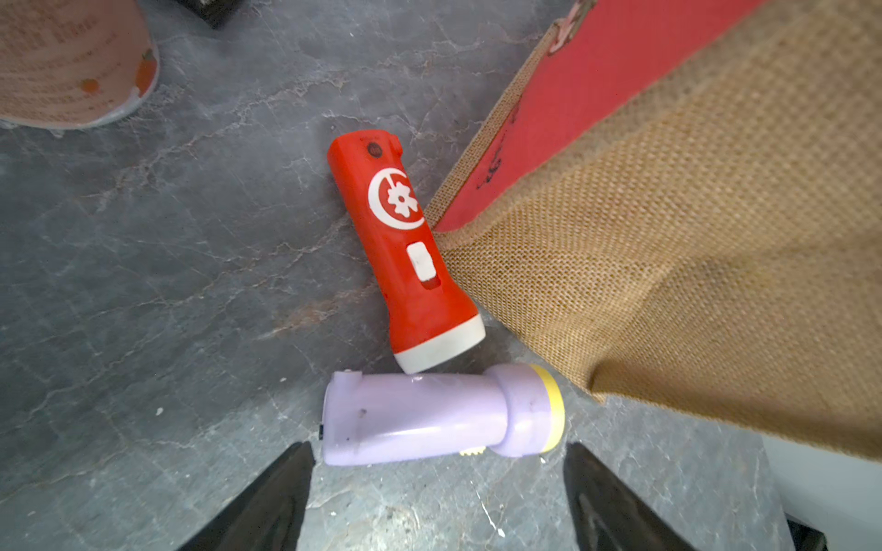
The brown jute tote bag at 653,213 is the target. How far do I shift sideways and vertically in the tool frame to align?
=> 8.1 centimeters right, 5.6 centimeters up.
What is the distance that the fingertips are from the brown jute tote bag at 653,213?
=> 11.2 centimeters.
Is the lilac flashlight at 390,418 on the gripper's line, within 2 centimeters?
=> No.
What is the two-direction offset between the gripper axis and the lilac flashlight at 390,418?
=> 2.1 centimeters left, 2.4 centimeters down.
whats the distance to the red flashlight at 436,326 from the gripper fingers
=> 5.6 centimeters.
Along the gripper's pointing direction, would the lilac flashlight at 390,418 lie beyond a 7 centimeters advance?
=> No.
